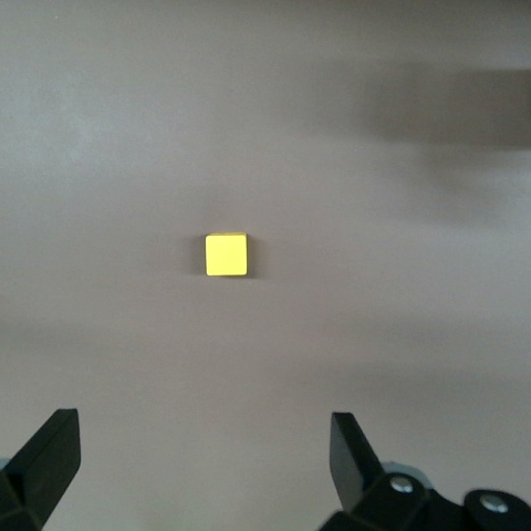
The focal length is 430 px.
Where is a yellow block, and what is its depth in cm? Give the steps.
Location: (226, 249)
Edge pixels: (226, 233), (226, 274)
Apparent span = 274 − 233 = 41 px
Actual span ≈ 5.0 cm
Depth = focal length × actual span / apparent span = 430 × 5.0 / 41 = 52.4 cm
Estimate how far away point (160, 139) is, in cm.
55.4
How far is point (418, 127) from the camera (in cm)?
53.8
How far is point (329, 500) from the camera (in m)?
0.62
